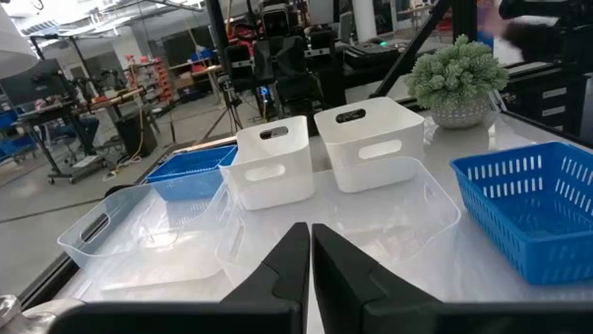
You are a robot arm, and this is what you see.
**hey, is the blue basket near x=526, y=187 to the right of the gripper right now?
(A) No
(B) Yes**
B

**If the robot moves its gripper to the left, does the gripper head away from the handle cutout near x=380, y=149?
(A) Yes
(B) No**
A

**the spot where the blue basket near x=526, y=187 is: what camera-relative move (left/right, up/down, forward/back) gets the white basket near x=268, y=176 there?
(A) left: 292 mm; down: 14 mm; back: 145 mm
(B) right: 292 mm; down: 14 mm; back: 145 mm**
B

**Would the fingertips undershoot the handle cutout if the gripper advanced 200 mm?
(A) No
(B) Yes**
B

